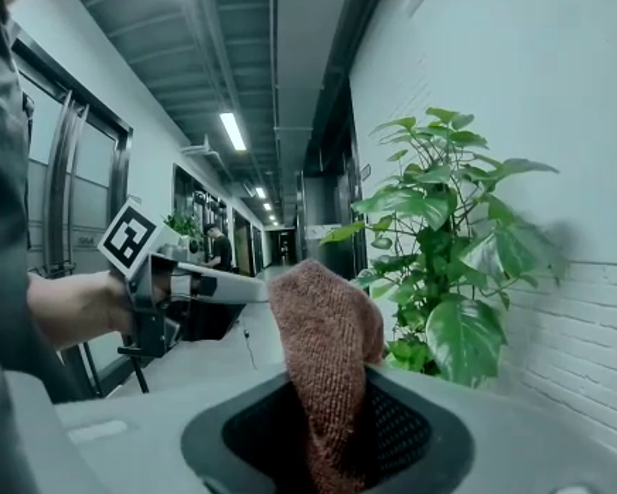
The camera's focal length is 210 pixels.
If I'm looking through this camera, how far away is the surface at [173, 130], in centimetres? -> 301.9 centimetres
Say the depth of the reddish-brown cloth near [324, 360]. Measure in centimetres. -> 8.1 centimetres
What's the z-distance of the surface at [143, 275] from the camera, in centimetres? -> 18.3 centimetres
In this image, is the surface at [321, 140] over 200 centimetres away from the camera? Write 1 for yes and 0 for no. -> 1
